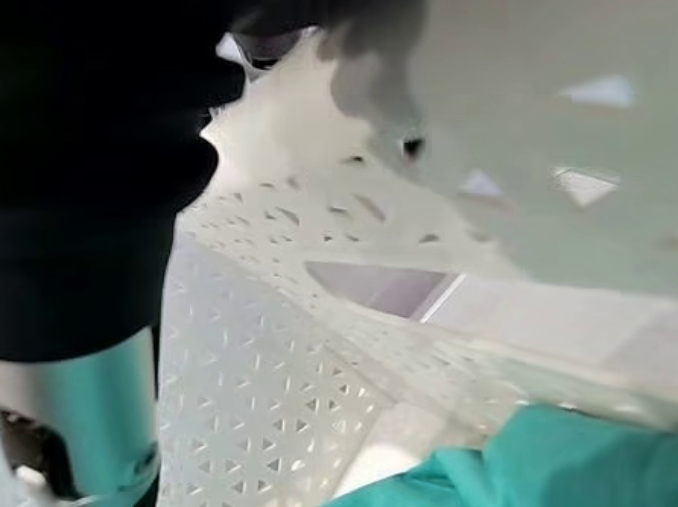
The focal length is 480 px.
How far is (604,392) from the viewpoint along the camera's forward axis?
0.374ft

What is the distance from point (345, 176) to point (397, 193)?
0.012 metres

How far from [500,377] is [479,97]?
0.323 ft

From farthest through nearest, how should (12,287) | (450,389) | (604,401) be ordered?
1. (450,389)
2. (604,401)
3. (12,287)

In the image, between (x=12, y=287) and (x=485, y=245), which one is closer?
(x=12, y=287)

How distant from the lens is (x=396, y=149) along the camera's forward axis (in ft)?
0.280

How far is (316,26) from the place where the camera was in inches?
2.95

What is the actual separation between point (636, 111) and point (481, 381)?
0.372 feet

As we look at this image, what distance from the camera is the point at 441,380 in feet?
0.581

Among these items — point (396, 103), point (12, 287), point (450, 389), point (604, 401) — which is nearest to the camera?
point (12, 287)

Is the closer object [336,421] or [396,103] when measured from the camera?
[396,103]

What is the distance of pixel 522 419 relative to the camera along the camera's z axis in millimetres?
134

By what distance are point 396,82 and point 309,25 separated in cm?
1.5

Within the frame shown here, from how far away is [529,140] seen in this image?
6.9cm

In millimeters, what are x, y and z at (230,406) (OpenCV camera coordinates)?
(-55, 78, 237)

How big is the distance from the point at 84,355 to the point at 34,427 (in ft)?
0.056

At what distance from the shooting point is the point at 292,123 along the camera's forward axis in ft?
0.324

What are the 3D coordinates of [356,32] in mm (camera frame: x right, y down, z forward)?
(2, -32, 72)

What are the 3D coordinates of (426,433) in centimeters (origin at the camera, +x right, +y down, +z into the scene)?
(4.2, 8.8, 23.3)

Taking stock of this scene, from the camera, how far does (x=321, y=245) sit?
141 millimetres

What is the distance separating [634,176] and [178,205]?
5.9 cm

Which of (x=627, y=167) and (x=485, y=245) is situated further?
(x=485, y=245)

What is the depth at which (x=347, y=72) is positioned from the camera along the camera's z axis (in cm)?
7.8
